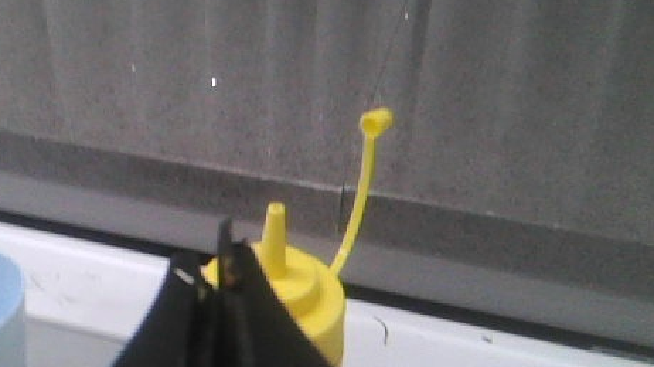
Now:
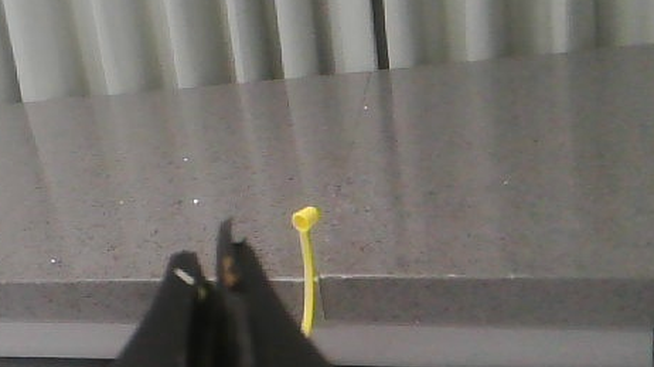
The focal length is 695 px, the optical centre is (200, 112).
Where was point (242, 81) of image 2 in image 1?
out of view
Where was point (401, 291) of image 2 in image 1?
[429, 219]
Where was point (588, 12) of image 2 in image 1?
out of view
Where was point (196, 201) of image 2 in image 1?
[213, 82]
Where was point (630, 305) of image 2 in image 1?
out of view
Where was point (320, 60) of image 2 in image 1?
out of view
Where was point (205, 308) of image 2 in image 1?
on the gripper
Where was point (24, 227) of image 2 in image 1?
[26, 75]
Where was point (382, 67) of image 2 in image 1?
out of view
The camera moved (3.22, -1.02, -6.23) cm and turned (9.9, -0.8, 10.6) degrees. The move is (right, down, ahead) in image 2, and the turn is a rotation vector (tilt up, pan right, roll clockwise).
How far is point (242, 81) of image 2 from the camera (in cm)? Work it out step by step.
Match in image 1: out of view, so can't triangulate
Estimated depth: about 119.6 cm
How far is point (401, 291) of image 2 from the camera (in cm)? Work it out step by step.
Match in image 1: (429, 219)
Lens distortion: small
Without the rotation = (429, 219) rotated by (-9.9, 0.8, -10.6) degrees = (476, 299)
Disparity in x = 476 - 401 = 75 px
Pixels from centre = 476 - 200 = 276 px
Depth = (focal length * move right - pixels from centre * move ahead) / disparity = (695 * 3.22 - 276 * (-6.23)) / 75 = (2237.9 - (-1719.48)) / 75 = 3957.38 / 75 = 52.8 cm
